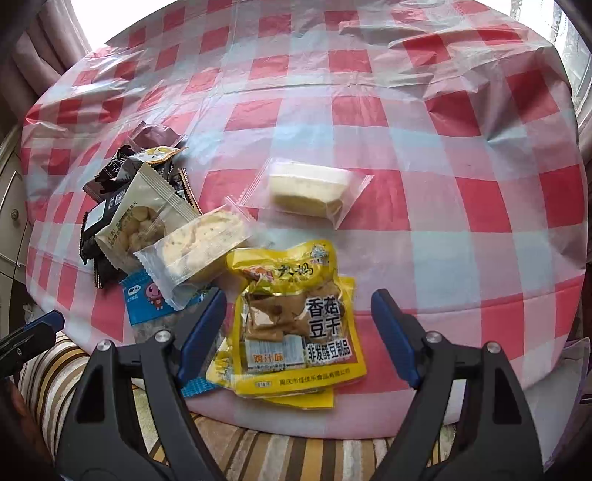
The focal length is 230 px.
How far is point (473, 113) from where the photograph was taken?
167 millimetres

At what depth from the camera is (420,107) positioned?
20.4 cm

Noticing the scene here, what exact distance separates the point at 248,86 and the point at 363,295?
0.276 metres

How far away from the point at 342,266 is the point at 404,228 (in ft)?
0.177

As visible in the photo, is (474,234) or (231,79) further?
(231,79)

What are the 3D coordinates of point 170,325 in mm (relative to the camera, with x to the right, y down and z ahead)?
(-83, 61, 121)

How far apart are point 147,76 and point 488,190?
0.571 metres

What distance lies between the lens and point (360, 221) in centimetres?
15.7

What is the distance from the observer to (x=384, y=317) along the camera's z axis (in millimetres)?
93

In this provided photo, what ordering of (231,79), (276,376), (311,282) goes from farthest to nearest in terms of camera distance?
1. (231,79)
2. (311,282)
3. (276,376)

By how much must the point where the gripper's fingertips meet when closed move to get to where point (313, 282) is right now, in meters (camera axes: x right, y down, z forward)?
(0.007, -0.008, -0.005)

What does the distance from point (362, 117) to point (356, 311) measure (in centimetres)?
17.9

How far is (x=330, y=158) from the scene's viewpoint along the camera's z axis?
18.3 centimetres

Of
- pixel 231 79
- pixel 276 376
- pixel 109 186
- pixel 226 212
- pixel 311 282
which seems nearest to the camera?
pixel 276 376

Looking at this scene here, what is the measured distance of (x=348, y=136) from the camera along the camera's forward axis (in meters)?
0.192

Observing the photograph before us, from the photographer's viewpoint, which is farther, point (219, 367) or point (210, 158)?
point (210, 158)

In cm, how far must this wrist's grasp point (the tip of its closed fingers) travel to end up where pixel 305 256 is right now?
2.3

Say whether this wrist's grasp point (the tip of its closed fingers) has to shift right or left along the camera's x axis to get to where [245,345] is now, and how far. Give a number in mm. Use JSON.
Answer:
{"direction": "left", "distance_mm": 29}

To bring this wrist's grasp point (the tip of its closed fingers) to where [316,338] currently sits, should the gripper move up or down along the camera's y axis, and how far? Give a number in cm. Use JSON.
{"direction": "down", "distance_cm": 2.1}

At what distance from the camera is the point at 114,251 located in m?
0.132

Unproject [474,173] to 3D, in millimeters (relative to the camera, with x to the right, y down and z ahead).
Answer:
(166, -54, 164)

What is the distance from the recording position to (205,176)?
18.9 cm

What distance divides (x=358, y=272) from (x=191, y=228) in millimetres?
114

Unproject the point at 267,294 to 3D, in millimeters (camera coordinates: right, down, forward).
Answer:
(-17, 34, 117)

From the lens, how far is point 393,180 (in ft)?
0.554

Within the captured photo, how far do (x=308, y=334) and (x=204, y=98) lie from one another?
0.305 meters
